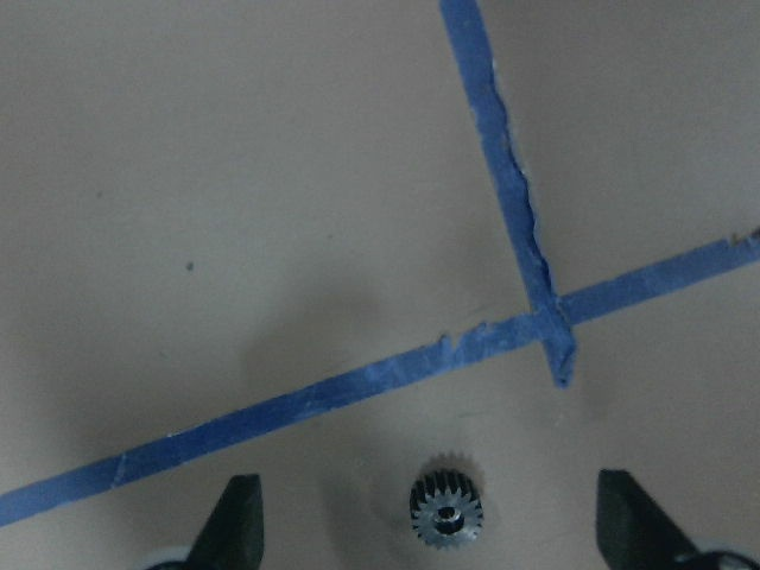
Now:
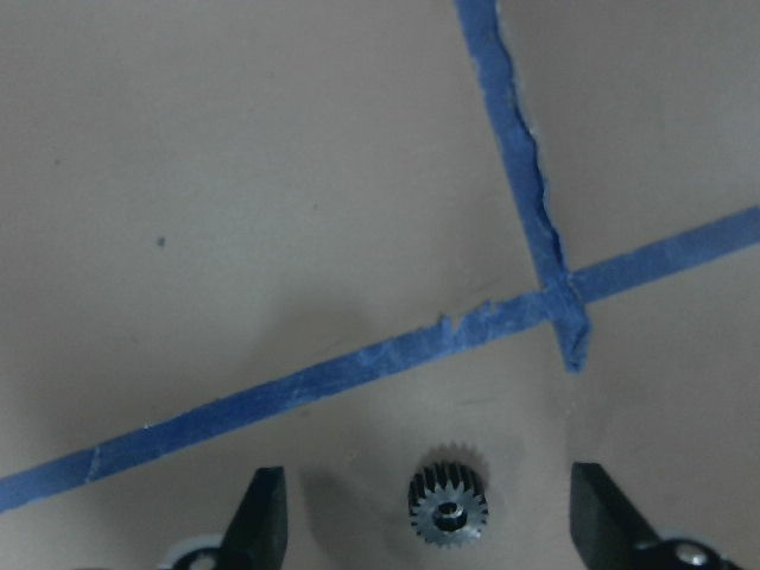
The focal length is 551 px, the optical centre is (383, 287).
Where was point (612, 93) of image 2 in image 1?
[594, 139]
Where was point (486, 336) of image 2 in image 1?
[482, 354]
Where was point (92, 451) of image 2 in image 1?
[118, 458]
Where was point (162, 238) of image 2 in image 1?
[190, 263]
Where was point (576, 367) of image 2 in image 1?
[564, 383]
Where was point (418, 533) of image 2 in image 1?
[419, 536]
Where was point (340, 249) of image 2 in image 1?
[351, 275]
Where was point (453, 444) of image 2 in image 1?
[451, 453]
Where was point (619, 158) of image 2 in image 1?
[601, 196]
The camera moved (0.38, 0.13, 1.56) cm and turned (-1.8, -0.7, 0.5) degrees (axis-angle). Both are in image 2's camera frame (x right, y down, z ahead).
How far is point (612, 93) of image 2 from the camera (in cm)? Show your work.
In image 1: (594, 139)
Lens distortion: small
Corrected for the turn = (594, 139) rotated by (1.8, 0.7, -0.5) degrees = (602, 118)
Shift in y = 118 − 93 = 25 px
Pixels from centre = 118 − 287 = -169 px
Depth = (focal length × move down − pixels from centre × move ahead) ÷ shift = (551 × 0.13 − (-169) × 1.56) ÷ 25 = (71.63 − (-263.64)) ÷ 25 = 335.27 ÷ 25 = 13.4 cm
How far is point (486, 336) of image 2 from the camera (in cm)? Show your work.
In image 1: (482, 354)
Lens distortion: small
Corrected for the turn = (482, 354) rotated by (1.8, 0.7, -0.5) degrees = (489, 336)
Shift in x = 489 − 486 = 3 px, too small to triangulate
Depth ≈ 15.1 cm
